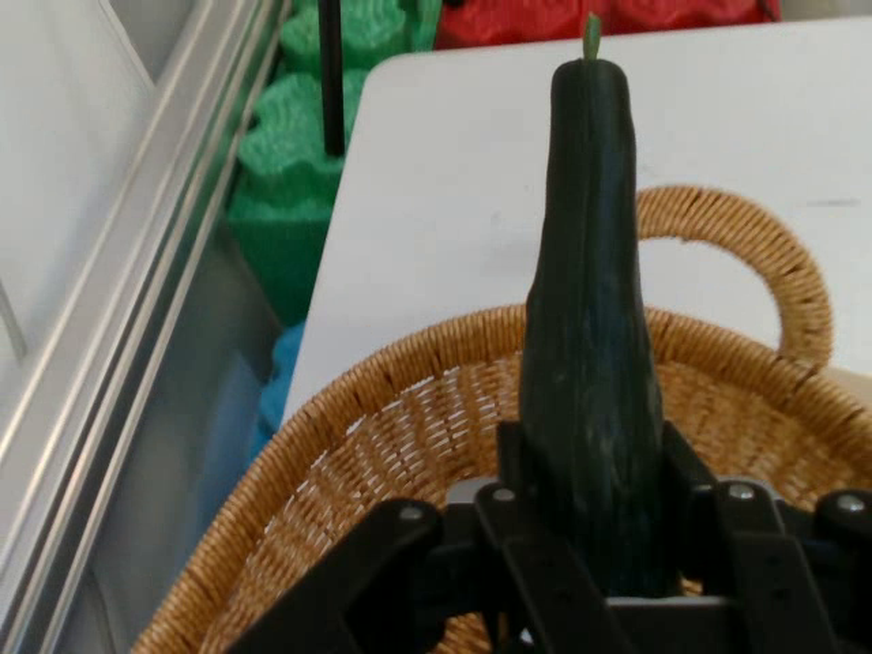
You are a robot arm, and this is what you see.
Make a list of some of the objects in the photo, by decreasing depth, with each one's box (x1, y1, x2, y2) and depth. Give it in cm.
- blue plastic object: [249, 322, 305, 463]; 70.3 cm
- green egg carton: [228, 0, 441, 324]; 68.1 cm
- brown wicker basket: [136, 187, 872, 653]; 35.3 cm

